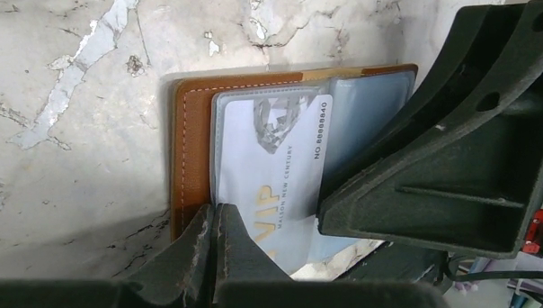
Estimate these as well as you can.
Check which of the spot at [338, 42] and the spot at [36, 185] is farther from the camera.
spot at [338, 42]
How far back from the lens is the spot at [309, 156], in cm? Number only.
17.4
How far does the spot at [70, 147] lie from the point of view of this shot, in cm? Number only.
10.8
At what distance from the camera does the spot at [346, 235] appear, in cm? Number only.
17.1
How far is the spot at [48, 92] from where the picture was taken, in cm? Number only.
10.0
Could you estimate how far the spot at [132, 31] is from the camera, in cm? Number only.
11.3
